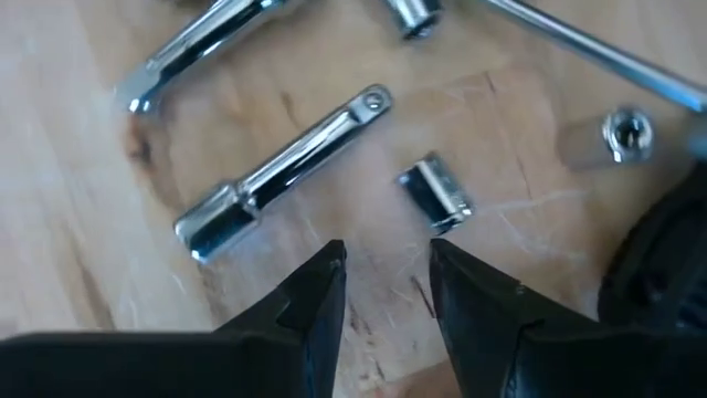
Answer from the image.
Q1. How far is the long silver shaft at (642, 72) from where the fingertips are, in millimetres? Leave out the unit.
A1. 97

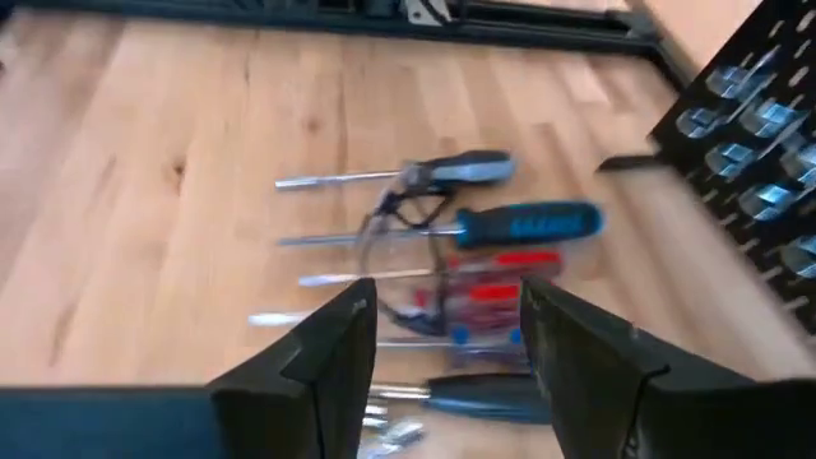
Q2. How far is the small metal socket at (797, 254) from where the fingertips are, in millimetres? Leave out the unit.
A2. 328

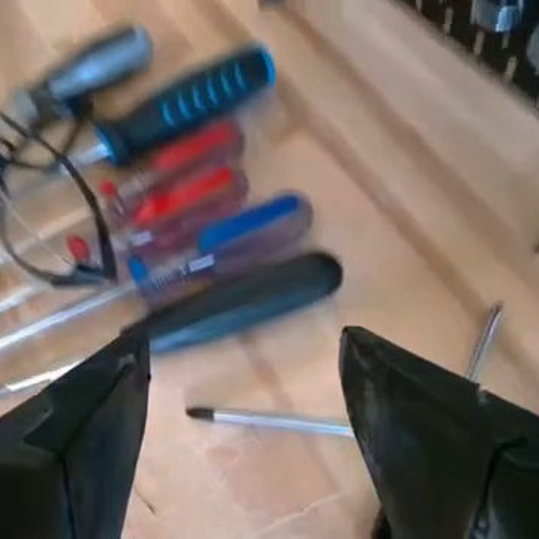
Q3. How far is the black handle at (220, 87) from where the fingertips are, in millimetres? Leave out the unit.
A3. 230

